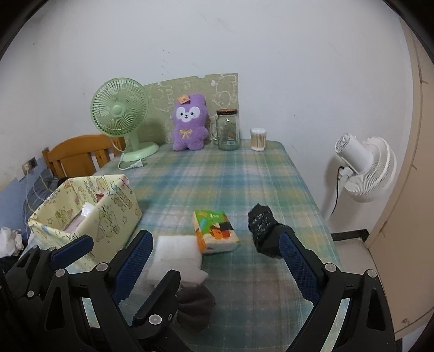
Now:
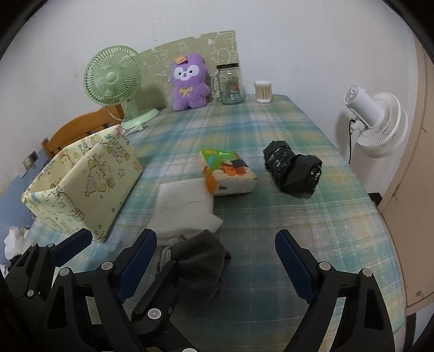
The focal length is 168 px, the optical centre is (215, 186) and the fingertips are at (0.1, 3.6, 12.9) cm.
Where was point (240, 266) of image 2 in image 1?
[219, 309]
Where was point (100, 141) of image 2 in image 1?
[107, 190]
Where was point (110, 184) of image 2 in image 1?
[115, 230]
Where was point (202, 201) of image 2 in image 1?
[193, 258]
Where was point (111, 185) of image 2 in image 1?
[116, 231]
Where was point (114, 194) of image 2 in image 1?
[118, 239]
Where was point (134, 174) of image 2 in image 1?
[135, 220]
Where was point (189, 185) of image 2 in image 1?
[183, 242]
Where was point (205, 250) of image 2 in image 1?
[202, 298]
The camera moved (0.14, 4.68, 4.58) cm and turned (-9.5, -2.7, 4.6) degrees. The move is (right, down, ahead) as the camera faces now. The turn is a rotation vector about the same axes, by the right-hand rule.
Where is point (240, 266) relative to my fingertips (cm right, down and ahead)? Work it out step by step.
Same point in image 1: (219, 309)
Lens distortion: too large to triangulate
Depth by eye ≈ 14.0 cm
Right of the camera ≈ 2.3 cm
Down from the camera ≈ 7.3 cm
Offset = (right, down, depth) - fingertips = (2.3, 7.3, 14.0) - (0.1, 3.6, 12.9) = (2.2, 3.7, 1.1) cm
If I closed now, would that point be between the fingertips? no
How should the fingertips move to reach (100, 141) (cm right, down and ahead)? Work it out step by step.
Same point in image 1: (107, 190)
Lens distortion: too large to triangulate
Depth by eye ≈ 18.3 cm
Right of the camera ≈ -15.7 cm
Down from the camera ≈ -6.2 cm
Offset = (right, down, depth) - fingertips = (-15.7, -6.2, 18.3) - (0.1, 3.6, 12.9) = (-15.8, -9.8, 5.4) cm
If I closed now, would that point be between the fingertips? no
